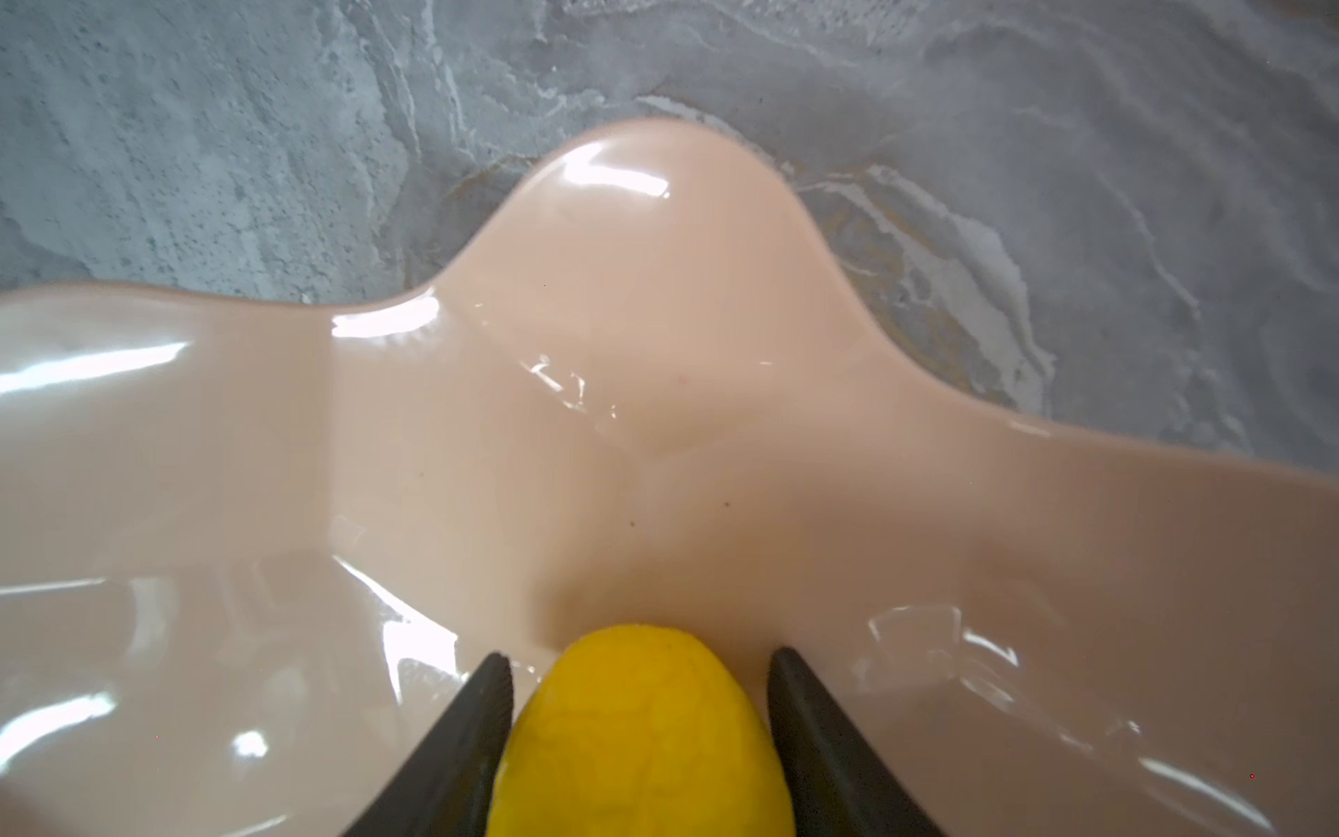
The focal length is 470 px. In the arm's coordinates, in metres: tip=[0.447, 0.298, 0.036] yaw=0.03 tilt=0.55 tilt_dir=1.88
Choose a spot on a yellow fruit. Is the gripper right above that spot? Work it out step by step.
Yellow fruit: pixel (639, 745)
Where the gripper would land: (633, 677)
Offset right in the image: about 0.005 m
Offset up in the image: about 0.001 m
Image right, in the arm's axes = (cos(yaw), sin(yaw)) = (cos(0.03), sin(0.03)) = (1.000, 0.030)
Image up, in the arm's axes = (-sin(yaw), cos(yaw)) = (-0.030, 1.000)
Move = offset right * image right + offset up * image up = 0.005 * (1.000, 0.030) + 0.001 * (-0.030, 1.000) = (0.005, 0.001) m
New position = tip + move = (0.447, 0.298) + (0.005, 0.001) = (0.452, 0.299) m
Distance to move = sqrt(0.005^2 + 0.001^2) = 0.005 m
Lined up (within 0.02 m)? 0.005 < 0.02, so yes
